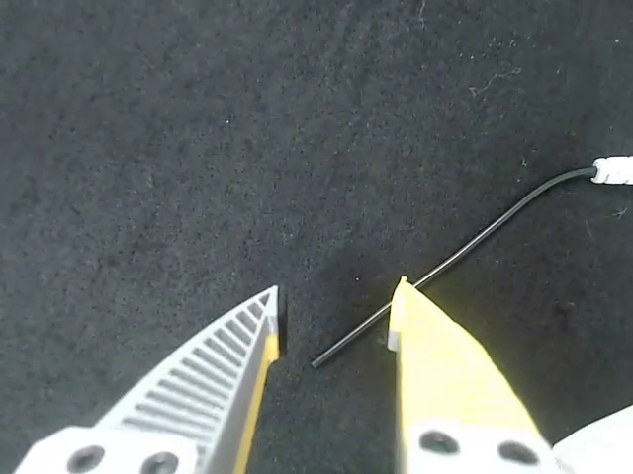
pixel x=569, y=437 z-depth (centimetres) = 16
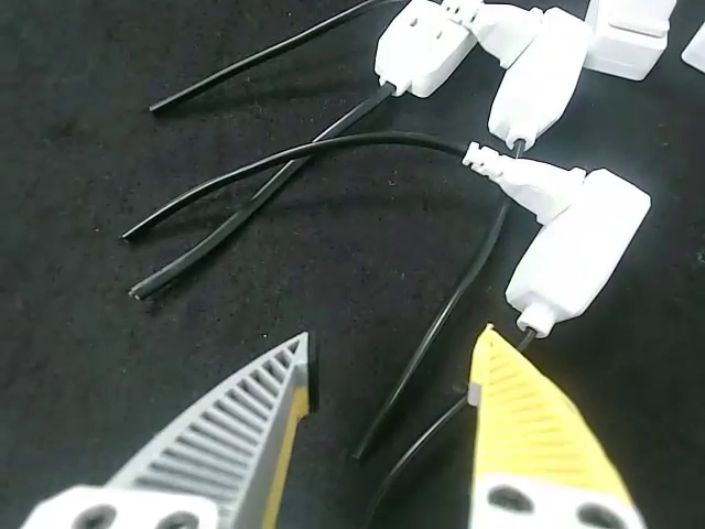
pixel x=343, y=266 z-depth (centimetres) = 18
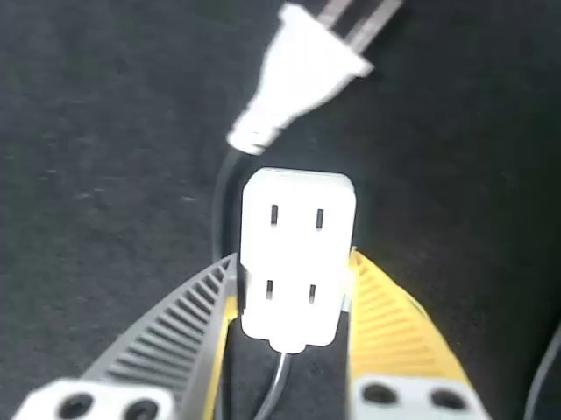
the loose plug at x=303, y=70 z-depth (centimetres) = 10
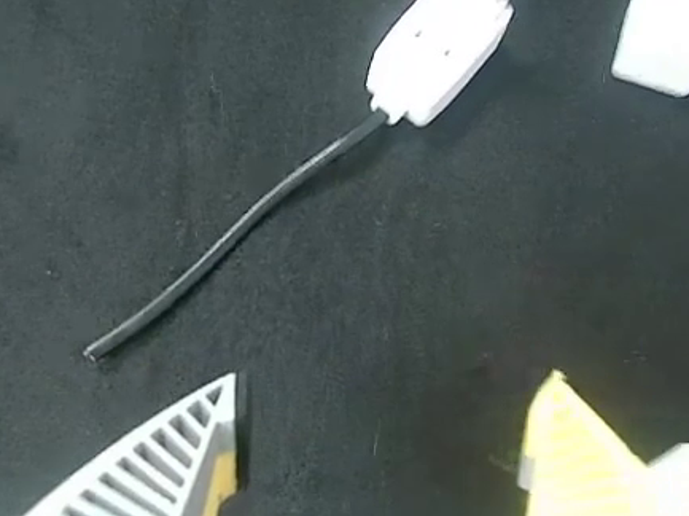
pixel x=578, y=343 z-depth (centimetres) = 24
